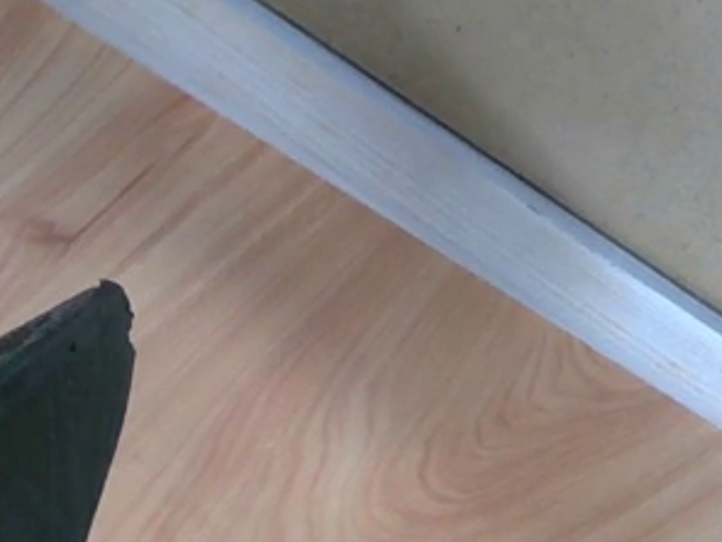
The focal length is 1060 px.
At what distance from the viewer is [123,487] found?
222 millimetres

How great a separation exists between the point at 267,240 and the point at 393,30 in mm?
46

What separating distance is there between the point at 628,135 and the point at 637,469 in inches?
3.15

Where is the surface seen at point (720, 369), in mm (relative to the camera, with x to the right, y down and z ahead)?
(71, 19, 206)

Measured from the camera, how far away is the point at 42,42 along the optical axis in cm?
17.5

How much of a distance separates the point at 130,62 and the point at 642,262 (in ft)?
0.327

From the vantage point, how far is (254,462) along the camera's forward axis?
0.220m

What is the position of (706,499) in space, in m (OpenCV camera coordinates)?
(0.076, 0.050, 0.231)

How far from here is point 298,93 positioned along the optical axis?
0.178 metres

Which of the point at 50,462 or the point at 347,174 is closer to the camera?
the point at 50,462

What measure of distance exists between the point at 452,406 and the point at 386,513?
31mm

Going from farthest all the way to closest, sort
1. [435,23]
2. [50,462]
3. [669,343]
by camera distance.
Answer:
[669,343], [435,23], [50,462]

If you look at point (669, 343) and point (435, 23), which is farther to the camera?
point (669, 343)

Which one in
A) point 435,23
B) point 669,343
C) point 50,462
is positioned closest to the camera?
point 50,462

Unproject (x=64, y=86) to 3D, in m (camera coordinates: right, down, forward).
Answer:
(-0.049, -0.031, 0.179)

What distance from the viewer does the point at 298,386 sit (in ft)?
0.693

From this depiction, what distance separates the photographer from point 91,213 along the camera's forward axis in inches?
7.52

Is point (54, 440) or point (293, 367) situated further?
point (293, 367)

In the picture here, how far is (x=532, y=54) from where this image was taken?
6.90 inches

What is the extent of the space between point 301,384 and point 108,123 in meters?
0.064

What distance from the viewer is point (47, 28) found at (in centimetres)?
17.4

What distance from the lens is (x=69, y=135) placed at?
0.183 meters

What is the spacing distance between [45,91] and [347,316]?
6.8 centimetres
